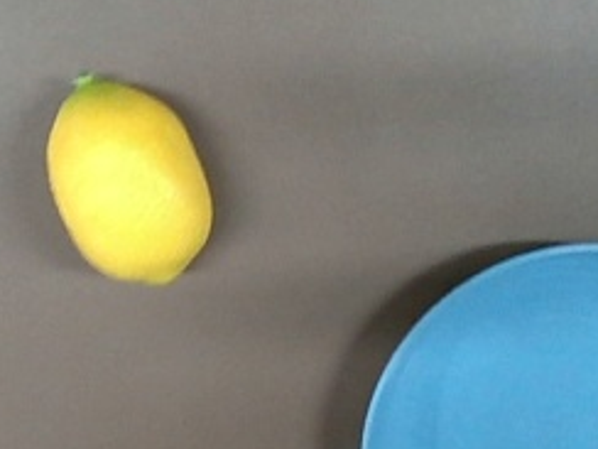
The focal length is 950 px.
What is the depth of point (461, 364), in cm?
45.3
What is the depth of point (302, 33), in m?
0.42
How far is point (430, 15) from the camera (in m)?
0.42
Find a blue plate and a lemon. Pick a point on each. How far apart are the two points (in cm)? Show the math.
Blue plate: at (574, 420), depth ~ 46.2 cm
Lemon: at (126, 177), depth ~ 37.6 cm
Gap across the image ~ 24.1 cm
Depth gap = 46.2 - 37.6 = 8.6 cm
Total distance = sqrt(gap across the image**2 + depth gap**2) = sqrt(24.1**2 + 8.6**2) = 25.6 cm
